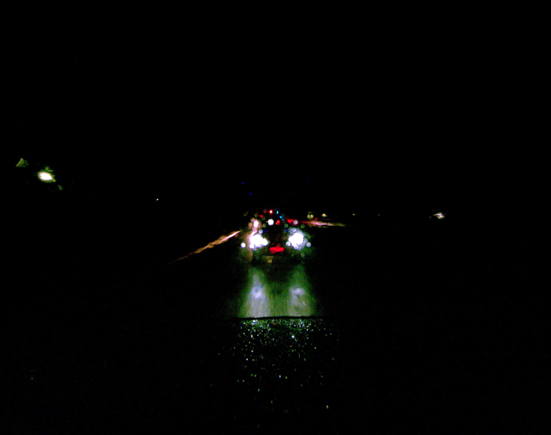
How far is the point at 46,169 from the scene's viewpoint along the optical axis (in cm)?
4299

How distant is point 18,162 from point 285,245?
135ft

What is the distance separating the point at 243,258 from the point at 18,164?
39.7m

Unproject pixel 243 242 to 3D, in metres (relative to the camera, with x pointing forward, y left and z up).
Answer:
(14.11, 2.45, -1.67)

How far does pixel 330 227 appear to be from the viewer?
27.5 metres

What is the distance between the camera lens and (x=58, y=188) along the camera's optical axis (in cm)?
4255

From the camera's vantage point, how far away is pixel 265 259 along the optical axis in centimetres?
675

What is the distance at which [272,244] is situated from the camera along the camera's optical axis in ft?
22.3

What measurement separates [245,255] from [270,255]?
2.62 meters

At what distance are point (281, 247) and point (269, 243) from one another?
501mm

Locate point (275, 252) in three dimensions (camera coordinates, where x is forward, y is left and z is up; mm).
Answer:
(6733, 33, -1137)

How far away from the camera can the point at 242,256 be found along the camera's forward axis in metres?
8.93

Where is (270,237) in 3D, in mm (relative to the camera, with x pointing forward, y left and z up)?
(7077, 222, -662)

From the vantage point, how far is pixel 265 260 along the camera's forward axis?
6.99 metres

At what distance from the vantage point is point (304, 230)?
24478 mm

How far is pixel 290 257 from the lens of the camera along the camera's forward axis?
27.2 feet
